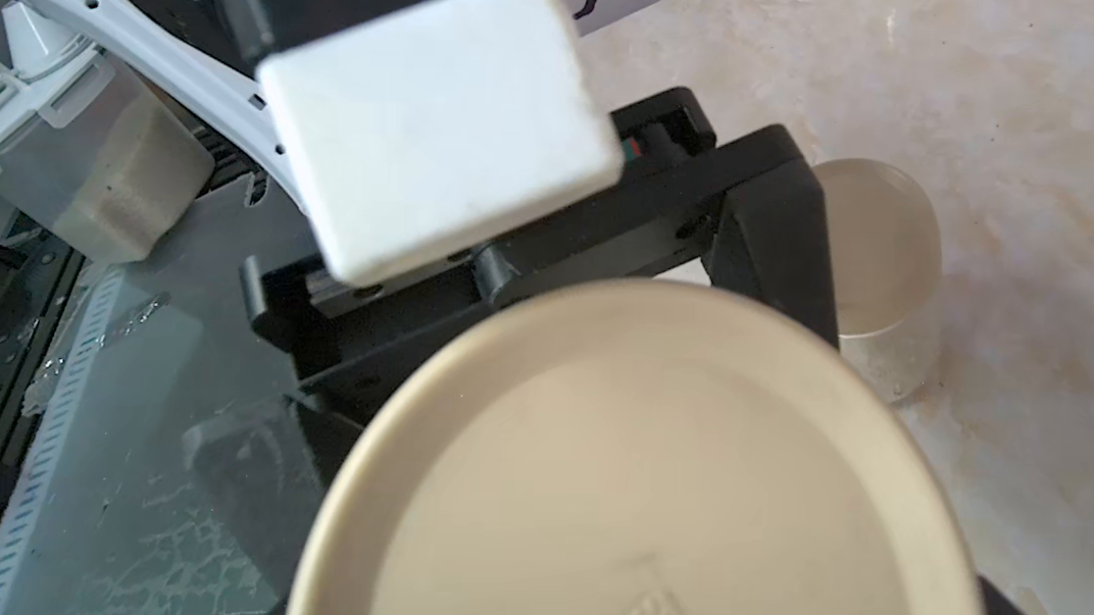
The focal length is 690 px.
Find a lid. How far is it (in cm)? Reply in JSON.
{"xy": [617, 494], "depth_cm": 8.7}
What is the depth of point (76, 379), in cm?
66.6
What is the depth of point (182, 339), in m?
0.64
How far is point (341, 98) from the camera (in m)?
0.06
